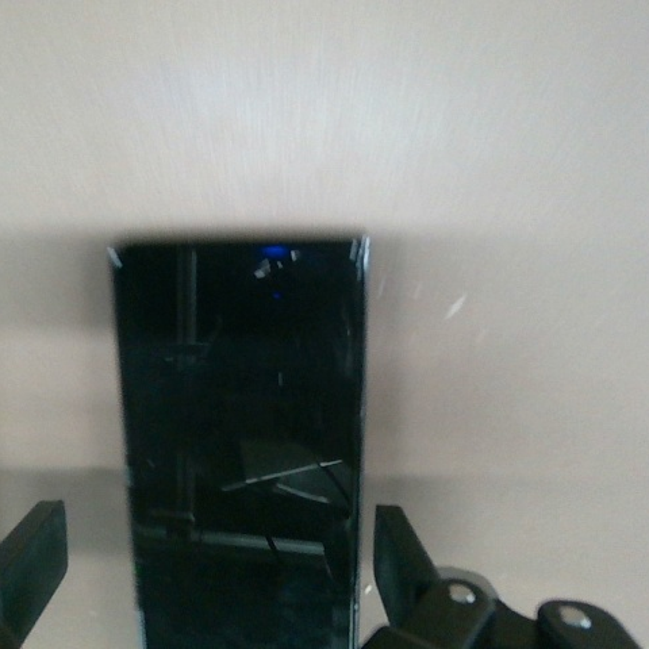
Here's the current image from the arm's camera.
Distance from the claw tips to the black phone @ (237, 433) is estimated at 0.03m.
